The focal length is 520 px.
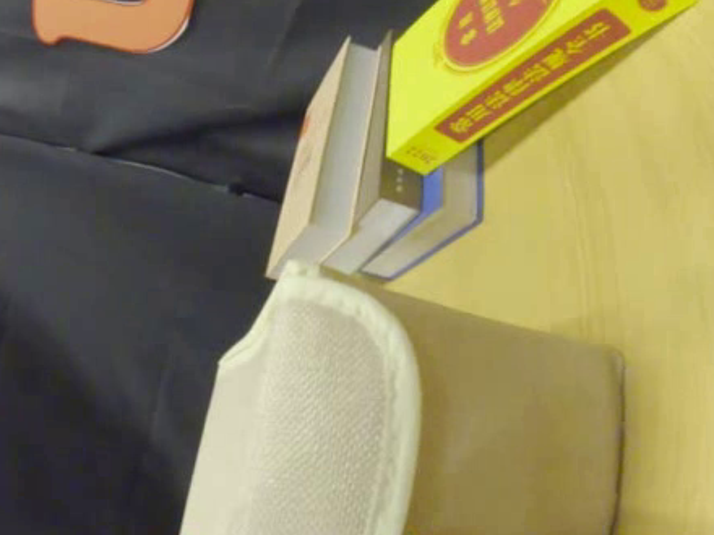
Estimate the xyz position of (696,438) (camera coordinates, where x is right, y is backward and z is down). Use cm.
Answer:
(14.1, -16.8, 7.5)

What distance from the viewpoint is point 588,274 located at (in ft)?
0.87

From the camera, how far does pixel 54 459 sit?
83.0 cm

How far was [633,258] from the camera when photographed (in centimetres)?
23.8

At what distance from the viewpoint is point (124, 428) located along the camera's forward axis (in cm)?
88.7

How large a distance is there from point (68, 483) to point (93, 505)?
68 millimetres

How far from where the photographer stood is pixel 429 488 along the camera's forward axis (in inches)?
5.71

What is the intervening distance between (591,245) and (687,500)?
0.533 feet

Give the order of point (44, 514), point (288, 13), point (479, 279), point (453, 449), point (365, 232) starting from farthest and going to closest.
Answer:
point (44, 514) → point (288, 13) → point (365, 232) → point (479, 279) → point (453, 449)

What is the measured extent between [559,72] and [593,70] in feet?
0.09

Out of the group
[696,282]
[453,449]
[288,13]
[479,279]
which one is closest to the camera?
[453,449]

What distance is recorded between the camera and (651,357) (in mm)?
208

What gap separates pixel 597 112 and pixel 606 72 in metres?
0.04

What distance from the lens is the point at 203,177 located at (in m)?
1.03

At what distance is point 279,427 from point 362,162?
1.190ft

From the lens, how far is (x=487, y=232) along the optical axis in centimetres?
36.9

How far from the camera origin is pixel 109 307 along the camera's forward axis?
3.103 feet

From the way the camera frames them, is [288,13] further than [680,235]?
Yes

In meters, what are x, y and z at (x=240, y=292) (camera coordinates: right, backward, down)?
(-0.223, -0.992, 0.054)

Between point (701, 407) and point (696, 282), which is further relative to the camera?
point (696, 282)

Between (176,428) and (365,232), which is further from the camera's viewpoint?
(176,428)

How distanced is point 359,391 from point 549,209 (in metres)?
0.23

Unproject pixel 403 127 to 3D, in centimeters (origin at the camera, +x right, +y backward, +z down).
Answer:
(3.7, -39.9, -12.7)
